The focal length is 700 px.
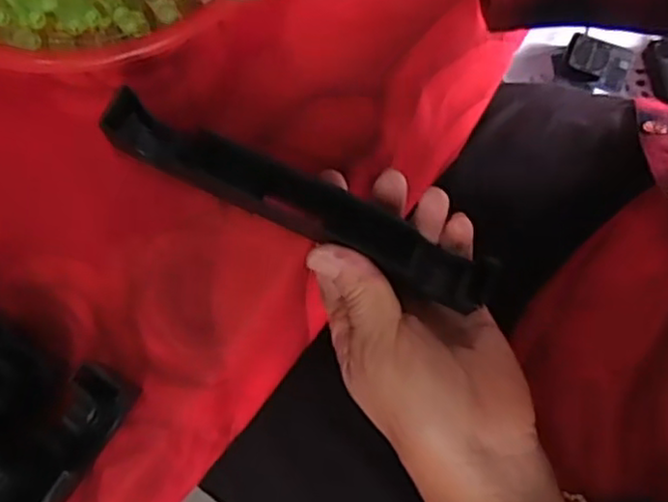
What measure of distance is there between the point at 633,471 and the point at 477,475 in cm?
6.4

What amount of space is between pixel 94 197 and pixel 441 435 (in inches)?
8.62

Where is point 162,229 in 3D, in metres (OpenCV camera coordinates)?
(-0.089, -0.011, 0.367)

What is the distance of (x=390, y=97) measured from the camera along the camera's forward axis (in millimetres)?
380

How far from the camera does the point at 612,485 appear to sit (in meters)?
0.293

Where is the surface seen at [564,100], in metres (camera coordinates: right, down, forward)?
(0.150, -0.098, 0.458)

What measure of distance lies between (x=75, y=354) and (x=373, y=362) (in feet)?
0.495

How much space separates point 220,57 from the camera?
1.287 ft

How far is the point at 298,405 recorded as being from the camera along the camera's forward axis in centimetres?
39.7

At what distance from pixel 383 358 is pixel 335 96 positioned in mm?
154

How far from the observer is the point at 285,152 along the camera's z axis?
380mm

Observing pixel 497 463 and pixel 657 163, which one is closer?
pixel 497 463

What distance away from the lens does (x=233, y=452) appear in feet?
1.346

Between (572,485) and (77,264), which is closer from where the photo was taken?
(572,485)

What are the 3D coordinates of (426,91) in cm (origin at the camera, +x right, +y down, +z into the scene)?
(5.0, -8.7, 38.5)

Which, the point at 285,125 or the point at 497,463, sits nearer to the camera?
the point at 497,463

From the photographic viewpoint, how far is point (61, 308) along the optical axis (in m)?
0.359

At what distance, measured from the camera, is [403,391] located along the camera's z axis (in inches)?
11.83

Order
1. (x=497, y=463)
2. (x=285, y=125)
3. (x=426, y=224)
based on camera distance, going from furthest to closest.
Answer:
(x=285, y=125)
(x=426, y=224)
(x=497, y=463)

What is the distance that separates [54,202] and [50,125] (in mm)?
44

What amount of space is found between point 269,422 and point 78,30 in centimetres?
23.6

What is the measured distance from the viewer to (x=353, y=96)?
384mm

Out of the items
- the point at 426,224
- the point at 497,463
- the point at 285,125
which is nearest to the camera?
the point at 497,463
